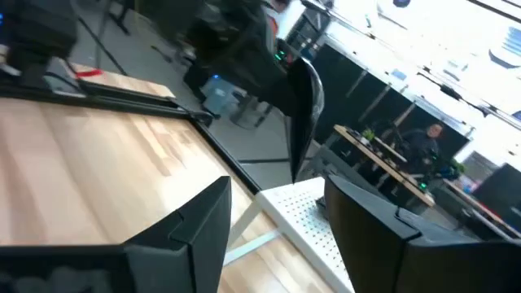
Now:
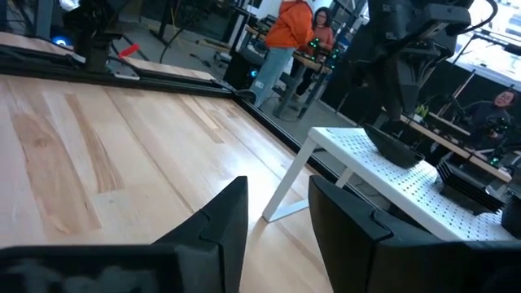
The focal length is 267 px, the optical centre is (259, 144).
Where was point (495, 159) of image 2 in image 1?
[423, 185]
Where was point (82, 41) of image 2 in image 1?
[15, 51]
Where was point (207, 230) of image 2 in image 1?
on the gripper
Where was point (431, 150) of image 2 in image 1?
[372, 171]
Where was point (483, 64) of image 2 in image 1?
[422, 96]
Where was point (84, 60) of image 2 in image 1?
[18, 73]
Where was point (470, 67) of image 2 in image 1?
[412, 98]
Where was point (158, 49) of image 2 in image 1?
[115, 35]
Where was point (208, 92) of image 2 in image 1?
[162, 112]
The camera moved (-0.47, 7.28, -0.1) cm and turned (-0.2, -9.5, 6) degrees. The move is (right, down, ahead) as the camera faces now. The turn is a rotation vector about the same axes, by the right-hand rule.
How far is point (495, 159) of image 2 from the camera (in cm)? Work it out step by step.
In image 1: (423, 185)
Lens distortion: small
Corrected for the turn = (423, 185) rotated by (0.2, 9.5, -6) degrees = (495, 167)
Parallax in y = 167 - 159 = 8 px, too small to triangulate
Depth ≈ 269.8 cm
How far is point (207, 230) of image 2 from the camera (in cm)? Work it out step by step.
In image 1: it moves with the camera, so can't triangulate
Depth ≈ 6.3 cm
